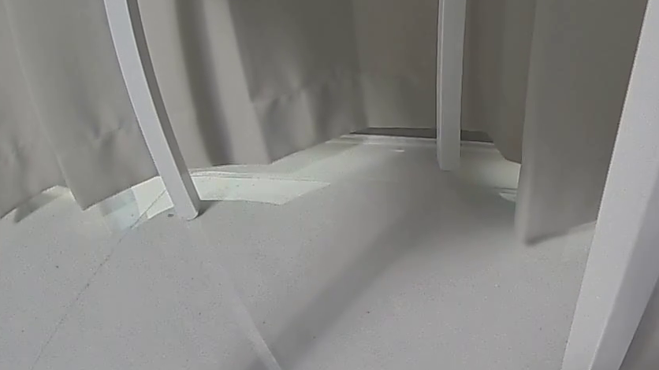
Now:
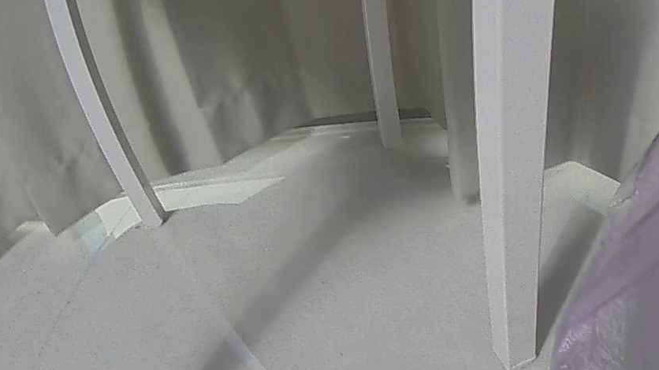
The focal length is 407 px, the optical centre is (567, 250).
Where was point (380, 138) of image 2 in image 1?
[436, 158]
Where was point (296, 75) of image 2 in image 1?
[357, 81]
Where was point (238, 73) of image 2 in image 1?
[298, 71]
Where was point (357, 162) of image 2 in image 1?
[411, 181]
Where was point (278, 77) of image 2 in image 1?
[339, 80]
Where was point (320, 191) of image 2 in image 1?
[370, 207]
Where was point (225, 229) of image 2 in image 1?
[266, 233]
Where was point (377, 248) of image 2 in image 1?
[429, 280]
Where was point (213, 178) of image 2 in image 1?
[257, 174]
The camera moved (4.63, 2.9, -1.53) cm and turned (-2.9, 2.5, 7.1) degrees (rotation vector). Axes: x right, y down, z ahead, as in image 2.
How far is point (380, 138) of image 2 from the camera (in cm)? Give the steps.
In image 1: (436, 158)
Lens distortion: too large to triangulate
Estimated depth ≈ 53.6 cm
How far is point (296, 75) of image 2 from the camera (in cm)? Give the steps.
In image 1: (357, 81)
Lens distortion: too large to triangulate
Estimated depth ≈ 45.6 cm
